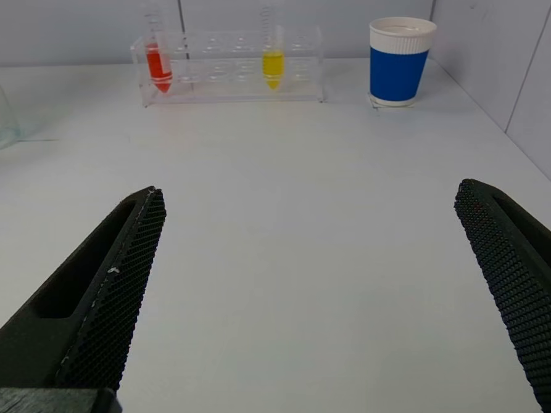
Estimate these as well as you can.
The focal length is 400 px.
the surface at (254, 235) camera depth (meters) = 0.321
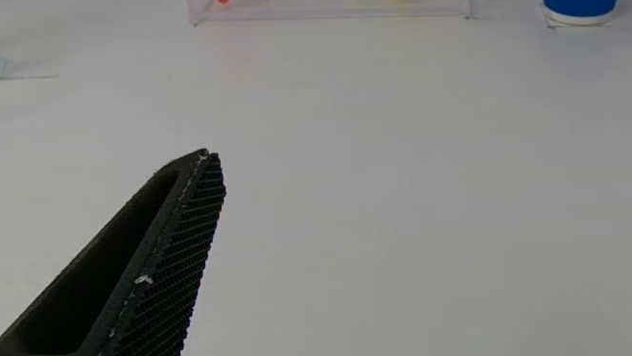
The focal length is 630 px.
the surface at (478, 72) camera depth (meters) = 0.435
